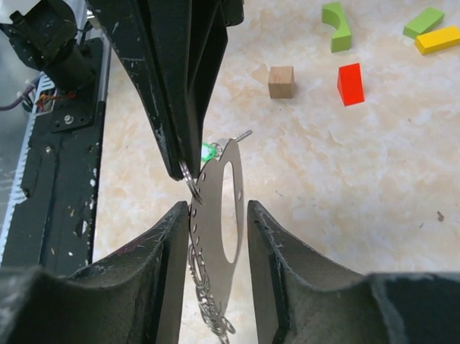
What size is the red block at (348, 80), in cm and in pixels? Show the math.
Real size: about 4.9 cm
Endpoints: (347, 65), (352, 104)
Apparent size = sqrt((352 - 347)^2 + (104 - 65)^2) = 39 px
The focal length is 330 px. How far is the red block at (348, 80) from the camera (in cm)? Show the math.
Distance = focal length * real size / apparent size = 330 * 4.9 / 39 = 41.5 cm
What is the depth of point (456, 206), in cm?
32.8
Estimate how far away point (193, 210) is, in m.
0.137
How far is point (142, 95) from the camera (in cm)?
12.7
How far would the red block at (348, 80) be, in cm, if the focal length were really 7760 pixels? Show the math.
Distance = focal length * real size / apparent size = 7760 * 4.9 / 39 = 975.0 cm
